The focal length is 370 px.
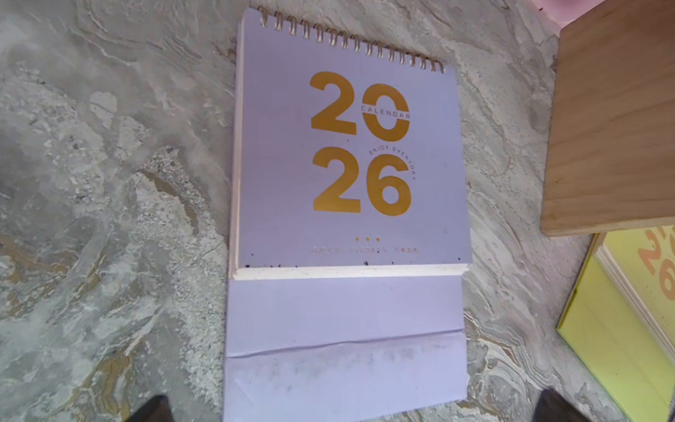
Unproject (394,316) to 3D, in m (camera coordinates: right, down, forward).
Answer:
(0.035, 0.059, 0.223)

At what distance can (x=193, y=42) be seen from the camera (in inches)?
8.00

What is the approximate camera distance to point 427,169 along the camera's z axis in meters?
0.24

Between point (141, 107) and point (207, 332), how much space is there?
0.361ft

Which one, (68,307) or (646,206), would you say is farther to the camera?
(646,206)

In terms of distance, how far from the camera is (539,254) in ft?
0.95

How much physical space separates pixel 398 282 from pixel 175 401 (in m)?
0.13

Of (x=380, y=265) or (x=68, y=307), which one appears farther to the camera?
(x=380, y=265)

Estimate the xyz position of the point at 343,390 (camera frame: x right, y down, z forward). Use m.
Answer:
(0.004, 0.092, 0.205)

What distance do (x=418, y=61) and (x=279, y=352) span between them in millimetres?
194

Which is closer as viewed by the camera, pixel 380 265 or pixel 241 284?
pixel 241 284

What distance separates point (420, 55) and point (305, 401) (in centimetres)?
22.8

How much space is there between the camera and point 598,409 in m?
0.29

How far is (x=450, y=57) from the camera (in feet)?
0.92

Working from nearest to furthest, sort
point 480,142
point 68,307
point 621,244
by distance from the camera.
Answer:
point 68,307
point 480,142
point 621,244

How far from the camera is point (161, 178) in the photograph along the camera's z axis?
18.8cm

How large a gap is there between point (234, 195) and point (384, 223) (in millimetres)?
87

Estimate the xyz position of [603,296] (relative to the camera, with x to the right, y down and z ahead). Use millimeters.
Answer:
(227, 68, 303)

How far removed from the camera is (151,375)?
174 millimetres

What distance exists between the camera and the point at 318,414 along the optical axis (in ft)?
0.65

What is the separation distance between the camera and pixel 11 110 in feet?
0.55

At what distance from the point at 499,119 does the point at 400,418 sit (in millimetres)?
221

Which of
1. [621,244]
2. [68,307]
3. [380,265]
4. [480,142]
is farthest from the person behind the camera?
[621,244]
